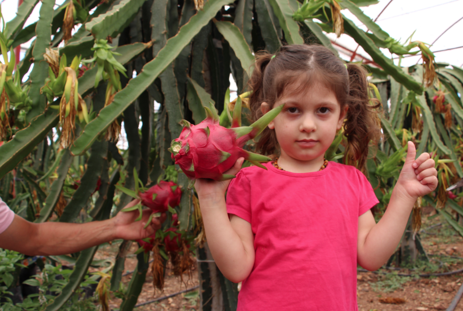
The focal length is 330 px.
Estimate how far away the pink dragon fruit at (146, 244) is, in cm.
113.8
